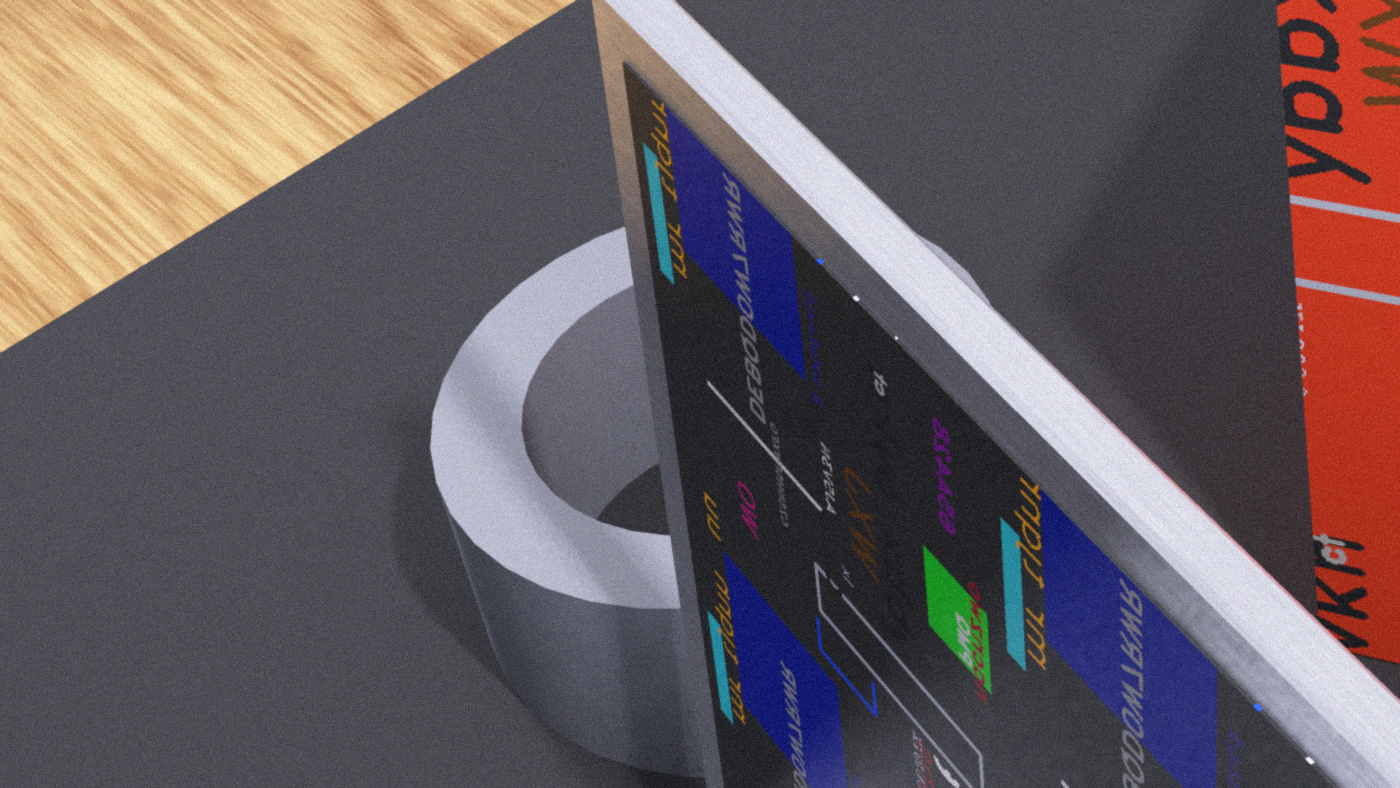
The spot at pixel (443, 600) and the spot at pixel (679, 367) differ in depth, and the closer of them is the spot at pixel (679, 367).
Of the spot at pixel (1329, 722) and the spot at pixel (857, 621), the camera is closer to the spot at pixel (1329, 722).
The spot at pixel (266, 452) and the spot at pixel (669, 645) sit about 0.149 m from each other.
